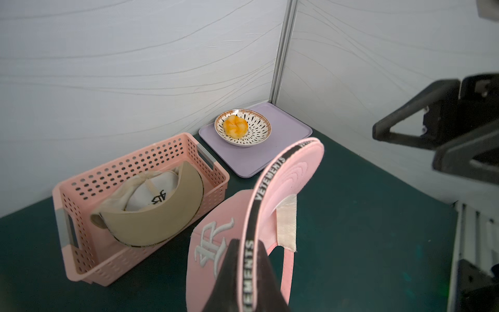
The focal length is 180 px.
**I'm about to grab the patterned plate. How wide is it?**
About 203 mm.

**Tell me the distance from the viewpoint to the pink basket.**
It's about 346 mm away.

